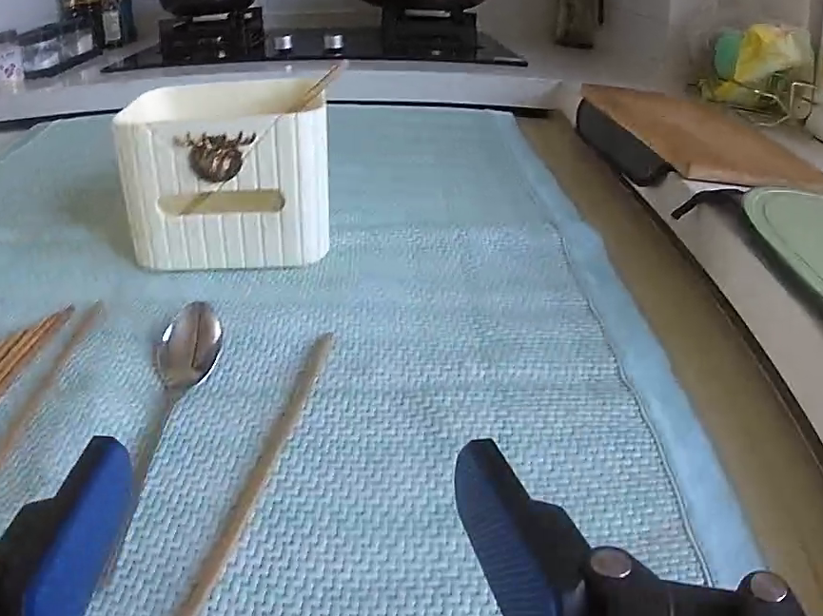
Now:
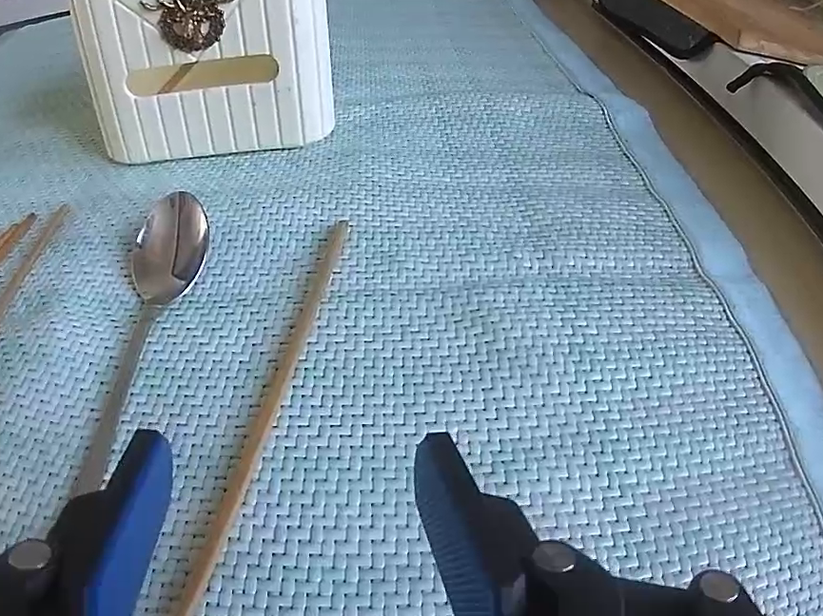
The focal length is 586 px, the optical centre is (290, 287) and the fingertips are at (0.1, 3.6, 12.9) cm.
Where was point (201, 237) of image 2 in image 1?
[215, 339]
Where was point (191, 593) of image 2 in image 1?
[197, 600]
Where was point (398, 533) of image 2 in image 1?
[361, 575]
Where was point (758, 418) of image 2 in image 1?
[656, 494]
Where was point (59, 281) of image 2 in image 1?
[96, 366]
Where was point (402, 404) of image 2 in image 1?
[364, 475]
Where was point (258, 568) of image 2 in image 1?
[248, 585]
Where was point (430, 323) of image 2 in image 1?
[391, 416]
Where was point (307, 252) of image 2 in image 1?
[299, 357]
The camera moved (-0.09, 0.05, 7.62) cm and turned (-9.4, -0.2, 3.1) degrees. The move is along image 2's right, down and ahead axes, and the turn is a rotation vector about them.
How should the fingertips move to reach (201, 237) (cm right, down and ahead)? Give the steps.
Same point in image 1: (215, 339)
Lens distortion: small
Corrected for the turn = (215, 339) rotated by (9.4, 0.2, -3.1) degrees = (218, 247)
Disparity in x = 218 − 201 = 17 px
Pixels from centre = 218 − 290 = -72 px
Depth = (focal length × move right − pixels from centre × move ahead) ÷ disparity = (586 × (-0.09) − (-72) × 7.62) ÷ 17 = (-52.74 − (-548.64)) ÷ 17 = 495.9 ÷ 17 = 29.2 cm
Right of the camera = (x − centre x) × depth ÷ focal length = (201 − 290) × 29.2 ÷ 586 = -4.4 cm
Down from the camera = (y − centre y) × depth ÷ focal length = (237 − 287) × 29.2 ÷ 586 = -2.5 cm
From the fingertips = (right, down, depth) − fingertips = (-4.4, -2.5, 29.2) − (0.1, 3.6, 12.9) = (-4.5, -6.1, 16.3) cm
Between the fingers? no
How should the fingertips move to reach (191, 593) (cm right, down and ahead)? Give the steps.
Same point in image 1: (197, 600)
Lens distortion: too large to triangulate
Depth by eye ≈ 16.5 cm
Right of the camera ≈ -3.1 cm
Down from the camera ≈ 9.7 cm
From the fingertips = (right, down, depth) − fingertips = (-3.1, 9.7, 16.5) − (0.1, 3.6, 12.9) = (-3.2, 6.1, 3.6) cm
Between the fingers? no
